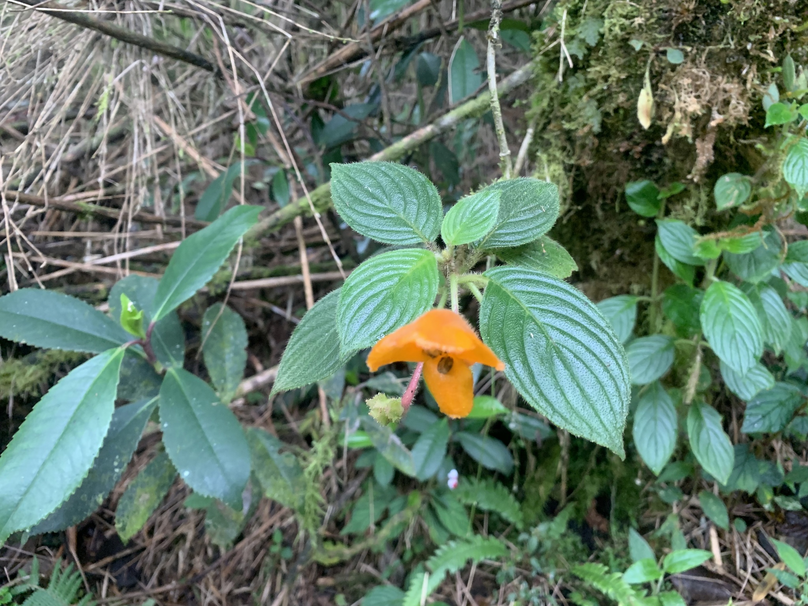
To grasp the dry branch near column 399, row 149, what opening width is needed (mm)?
10 millimetres.
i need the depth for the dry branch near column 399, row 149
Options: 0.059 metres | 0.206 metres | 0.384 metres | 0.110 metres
0.384 metres
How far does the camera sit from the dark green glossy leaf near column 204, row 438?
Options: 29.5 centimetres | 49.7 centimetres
29.5 centimetres
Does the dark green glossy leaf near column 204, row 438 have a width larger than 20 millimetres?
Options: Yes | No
Yes
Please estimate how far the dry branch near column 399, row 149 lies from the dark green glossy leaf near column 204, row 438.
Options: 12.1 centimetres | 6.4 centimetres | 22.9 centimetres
22.9 centimetres
